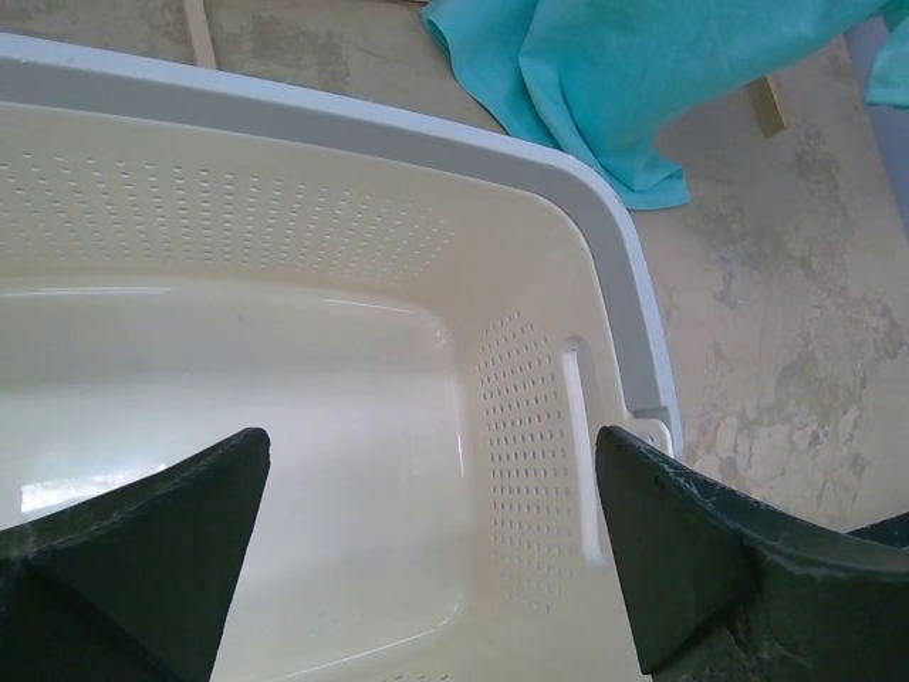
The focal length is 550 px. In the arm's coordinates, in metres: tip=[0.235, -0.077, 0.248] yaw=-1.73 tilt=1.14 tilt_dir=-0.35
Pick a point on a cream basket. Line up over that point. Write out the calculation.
Cream basket: pixel (426, 128)
Spot straight below the gripper: (308, 473)
Gap right in the image ≈ 0.009 m
Gap up in the image ≈ 0.126 m
Image right, in the arm's axes = (cos(yaw), sin(yaw)) = (cos(-1.73), sin(-1.73)) = (-0.159, -0.987)
Image up, in the arm's axes = (-sin(yaw), cos(yaw)) = (0.987, -0.159)
Move = gap right * image right + gap up * image up = 0.009 * (-0.159, -0.987) + 0.126 * (0.987, -0.159) = (0.123, -0.029) m
Target = tip + move = (0.235, -0.077) + (0.123, -0.029) = (0.358, -0.106) m
Distance to move = sqrt(0.123^2 + (-0.029)^2) = 0.126 m
Lined up before the move (within 0.02 m)? 0.126 >= 0.02, so no
